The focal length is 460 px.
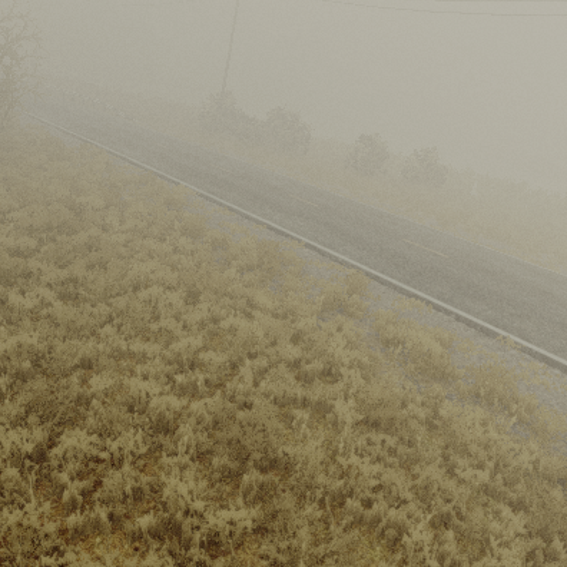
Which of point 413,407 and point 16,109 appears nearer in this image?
point 413,407

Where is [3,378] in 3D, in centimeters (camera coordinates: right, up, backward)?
(-395, -129, -672)

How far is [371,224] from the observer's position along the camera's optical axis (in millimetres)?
17566

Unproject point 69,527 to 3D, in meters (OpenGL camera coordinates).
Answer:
(-2.18, -2.45, -5.04)

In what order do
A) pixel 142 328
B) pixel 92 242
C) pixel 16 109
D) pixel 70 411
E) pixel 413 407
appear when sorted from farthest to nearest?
pixel 16 109
pixel 92 242
pixel 142 328
pixel 413 407
pixel 70 411

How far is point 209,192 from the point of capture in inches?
718

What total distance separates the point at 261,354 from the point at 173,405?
2289mm

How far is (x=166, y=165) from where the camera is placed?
2147 cm

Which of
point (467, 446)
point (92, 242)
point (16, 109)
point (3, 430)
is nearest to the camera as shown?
point (3, 430)

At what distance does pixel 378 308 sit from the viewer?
11255 millimetres

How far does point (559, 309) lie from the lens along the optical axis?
1249cm

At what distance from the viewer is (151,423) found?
6465 mm

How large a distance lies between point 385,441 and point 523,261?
1252 cm

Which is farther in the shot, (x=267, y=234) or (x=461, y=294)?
(x=267, y=234)

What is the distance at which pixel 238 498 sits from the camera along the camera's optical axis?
5.52 m

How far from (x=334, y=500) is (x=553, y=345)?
717 centimetres

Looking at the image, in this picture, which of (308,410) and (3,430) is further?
(308,410)

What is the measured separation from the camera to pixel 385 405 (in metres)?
7.19

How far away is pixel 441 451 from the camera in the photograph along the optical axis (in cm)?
717

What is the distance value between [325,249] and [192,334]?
22.0 ft

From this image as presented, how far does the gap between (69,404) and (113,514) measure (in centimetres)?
162

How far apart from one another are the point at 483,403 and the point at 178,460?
520 centimetres

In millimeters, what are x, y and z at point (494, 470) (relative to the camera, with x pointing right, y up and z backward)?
(3054, -2637, -6973)
